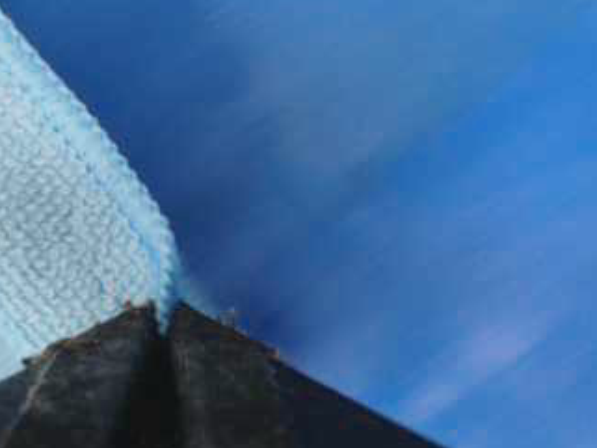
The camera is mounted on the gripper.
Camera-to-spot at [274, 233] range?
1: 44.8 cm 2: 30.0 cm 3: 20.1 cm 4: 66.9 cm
3
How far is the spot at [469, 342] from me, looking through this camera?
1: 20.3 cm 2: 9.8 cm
1
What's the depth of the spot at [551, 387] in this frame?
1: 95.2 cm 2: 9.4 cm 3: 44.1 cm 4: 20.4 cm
4
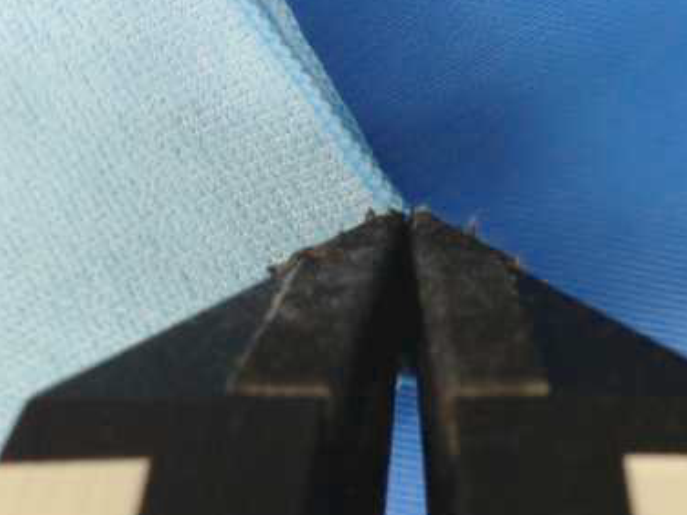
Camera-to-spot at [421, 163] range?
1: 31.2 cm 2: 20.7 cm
2
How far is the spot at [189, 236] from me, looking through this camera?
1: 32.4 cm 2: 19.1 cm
2
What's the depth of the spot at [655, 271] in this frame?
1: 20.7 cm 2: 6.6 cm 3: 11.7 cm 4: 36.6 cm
1
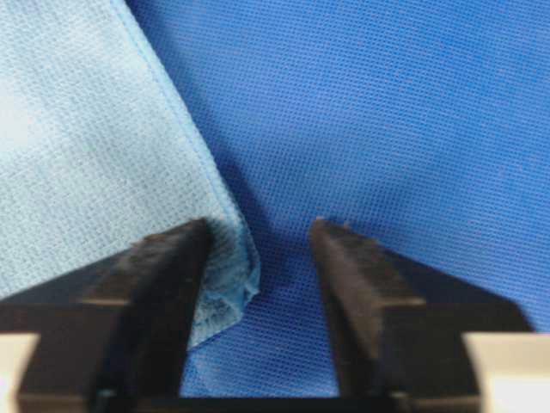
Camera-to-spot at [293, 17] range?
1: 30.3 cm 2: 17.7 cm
2
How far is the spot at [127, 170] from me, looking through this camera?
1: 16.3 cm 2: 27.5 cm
1
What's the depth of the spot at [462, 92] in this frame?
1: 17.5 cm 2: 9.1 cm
1
